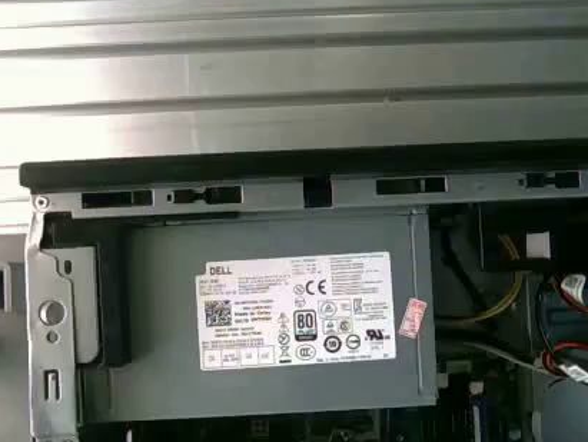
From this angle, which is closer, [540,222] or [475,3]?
[540,222]

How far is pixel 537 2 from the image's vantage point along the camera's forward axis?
399mm

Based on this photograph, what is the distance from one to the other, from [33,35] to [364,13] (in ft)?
0.744

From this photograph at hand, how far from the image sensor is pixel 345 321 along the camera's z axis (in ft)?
0.737

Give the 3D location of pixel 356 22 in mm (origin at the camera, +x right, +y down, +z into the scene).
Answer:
(43, -136, 395)

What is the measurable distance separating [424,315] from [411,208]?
4.3 centimetres

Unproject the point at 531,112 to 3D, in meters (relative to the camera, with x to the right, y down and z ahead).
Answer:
(0.163, -0.074, 0.392)

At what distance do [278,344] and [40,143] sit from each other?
25.2 cm

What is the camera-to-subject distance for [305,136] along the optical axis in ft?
1.273

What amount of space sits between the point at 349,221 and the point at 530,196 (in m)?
0.070

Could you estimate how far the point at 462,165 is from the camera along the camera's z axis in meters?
0.220

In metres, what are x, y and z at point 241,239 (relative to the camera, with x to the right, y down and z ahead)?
(-0.021, 0.008, 0.225)

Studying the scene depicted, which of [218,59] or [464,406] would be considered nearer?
[464,406]

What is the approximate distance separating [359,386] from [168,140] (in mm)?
231

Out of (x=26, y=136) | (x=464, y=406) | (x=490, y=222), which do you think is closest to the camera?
(x=490, y=222)

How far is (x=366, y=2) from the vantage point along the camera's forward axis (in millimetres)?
397

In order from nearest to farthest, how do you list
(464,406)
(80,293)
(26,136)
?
1. (80,293)
2. (464,406)
3. (26,136)

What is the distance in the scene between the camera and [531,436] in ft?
1.206

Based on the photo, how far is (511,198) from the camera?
0.724ft

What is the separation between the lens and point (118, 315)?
0.701 ft

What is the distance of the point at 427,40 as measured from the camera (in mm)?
395

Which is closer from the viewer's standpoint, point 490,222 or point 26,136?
point 490,222

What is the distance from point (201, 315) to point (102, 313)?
0.037m
